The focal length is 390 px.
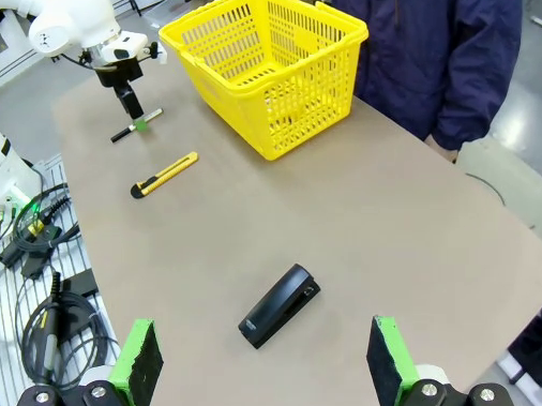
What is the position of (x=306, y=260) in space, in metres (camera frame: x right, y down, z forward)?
(0.052, 0.083, 0.551)

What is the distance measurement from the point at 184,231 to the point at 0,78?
13.698 feet

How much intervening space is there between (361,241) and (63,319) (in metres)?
0.610

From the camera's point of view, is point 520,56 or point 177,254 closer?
point 177,254

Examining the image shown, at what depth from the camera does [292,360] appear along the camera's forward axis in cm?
46.5

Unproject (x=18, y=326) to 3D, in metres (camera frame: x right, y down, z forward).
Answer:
(-0.580, 0.285, 0.731)

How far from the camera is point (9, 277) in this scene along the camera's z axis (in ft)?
2.702

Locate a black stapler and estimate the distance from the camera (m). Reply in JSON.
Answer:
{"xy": [280, 306], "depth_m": 0.469}

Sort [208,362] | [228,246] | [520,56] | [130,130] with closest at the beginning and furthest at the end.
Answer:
1. [208,362]
2. [228,246]
3. [130,130]
4. [520,56]

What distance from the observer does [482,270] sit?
484 mm

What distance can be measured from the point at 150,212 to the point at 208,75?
0.262m

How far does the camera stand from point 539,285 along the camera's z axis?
1.466ft

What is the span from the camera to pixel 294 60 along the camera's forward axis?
0.795 metres

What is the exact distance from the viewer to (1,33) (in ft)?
10.101

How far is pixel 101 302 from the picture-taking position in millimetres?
732

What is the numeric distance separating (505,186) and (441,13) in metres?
1.322

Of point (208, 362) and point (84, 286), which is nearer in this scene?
point (208, 362)

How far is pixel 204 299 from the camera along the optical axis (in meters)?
0.542
